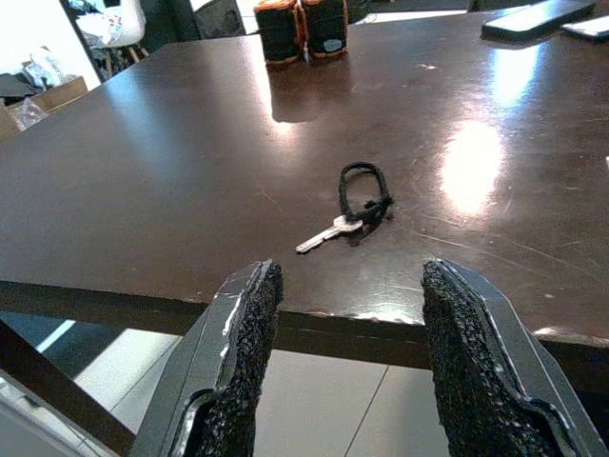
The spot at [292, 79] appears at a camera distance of 57.8cm.
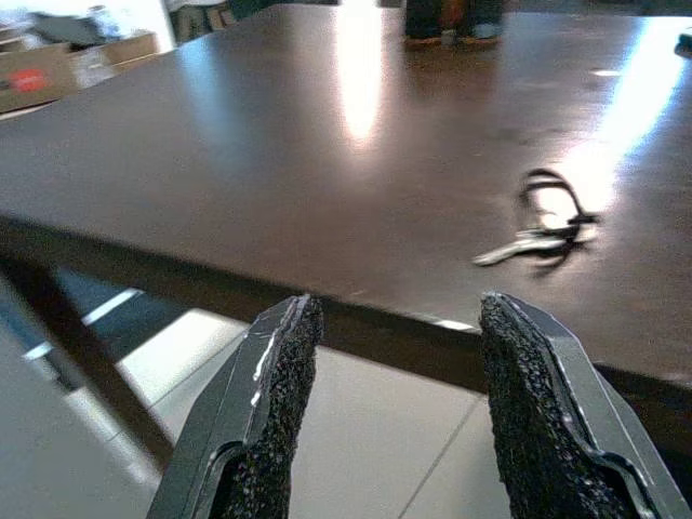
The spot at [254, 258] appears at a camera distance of 25.4cm.
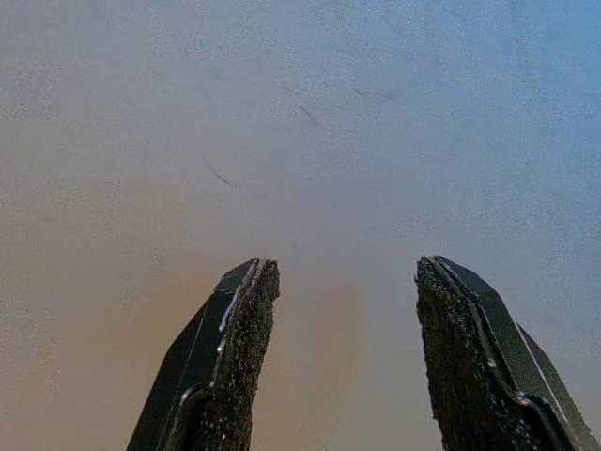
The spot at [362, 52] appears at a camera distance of 13.7cm.
